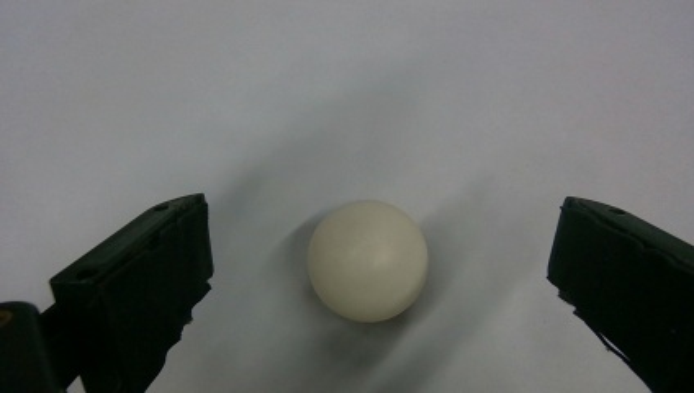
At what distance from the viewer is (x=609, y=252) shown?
7.1 centimetres

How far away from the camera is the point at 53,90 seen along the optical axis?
162 millimetres

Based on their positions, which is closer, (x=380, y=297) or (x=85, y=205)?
(x=380, y=297)

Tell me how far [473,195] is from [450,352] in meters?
0.064

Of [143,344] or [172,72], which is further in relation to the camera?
[172,72]

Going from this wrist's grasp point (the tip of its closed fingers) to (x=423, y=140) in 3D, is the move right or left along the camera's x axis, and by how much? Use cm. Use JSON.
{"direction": "right", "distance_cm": 2.4}

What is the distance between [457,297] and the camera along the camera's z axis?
0.139 metres

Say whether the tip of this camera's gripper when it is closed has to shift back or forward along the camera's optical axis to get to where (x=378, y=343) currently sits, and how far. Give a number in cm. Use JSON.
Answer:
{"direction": "forward", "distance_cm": 2.0}

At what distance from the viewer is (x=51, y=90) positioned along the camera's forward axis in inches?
6.39

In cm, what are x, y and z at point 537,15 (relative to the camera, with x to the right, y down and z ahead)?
(9.8, -9.4, 18.2)

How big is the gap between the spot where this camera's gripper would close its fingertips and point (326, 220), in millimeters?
17

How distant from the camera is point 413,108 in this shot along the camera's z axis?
164 mm

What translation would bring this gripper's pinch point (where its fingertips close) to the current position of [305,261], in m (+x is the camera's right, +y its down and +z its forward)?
(-0.026, 0.018, 0.028)

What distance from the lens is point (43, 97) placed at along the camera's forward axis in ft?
0.529

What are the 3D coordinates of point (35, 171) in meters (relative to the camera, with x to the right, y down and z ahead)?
(-0.133, -0.011, 0.150)

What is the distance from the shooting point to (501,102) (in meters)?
0.166

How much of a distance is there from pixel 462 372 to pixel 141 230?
11.8cm

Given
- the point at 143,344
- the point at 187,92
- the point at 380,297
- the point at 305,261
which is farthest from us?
the point at 187,92

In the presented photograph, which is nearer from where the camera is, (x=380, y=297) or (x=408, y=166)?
(x=380, y=297)

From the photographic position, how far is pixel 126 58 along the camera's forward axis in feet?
0.553

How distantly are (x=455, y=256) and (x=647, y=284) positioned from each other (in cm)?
8.1

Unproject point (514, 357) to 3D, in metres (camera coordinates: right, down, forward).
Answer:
(0.063, 0.060, 0.132)

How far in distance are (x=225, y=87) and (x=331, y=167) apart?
64mm

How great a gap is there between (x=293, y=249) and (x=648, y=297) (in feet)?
0.360

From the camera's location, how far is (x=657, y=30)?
0.594ft

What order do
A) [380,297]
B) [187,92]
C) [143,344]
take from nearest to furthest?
1. [143,344]
2. [380,297]
3. [187,92]

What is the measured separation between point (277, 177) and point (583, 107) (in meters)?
0.146
